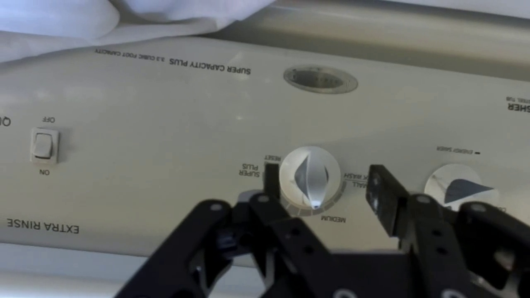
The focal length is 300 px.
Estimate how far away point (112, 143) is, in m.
0.193
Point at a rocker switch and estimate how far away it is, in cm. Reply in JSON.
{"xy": [43, 145], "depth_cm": 19.0}
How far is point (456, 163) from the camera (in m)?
0.204
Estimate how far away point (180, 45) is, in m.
0.198
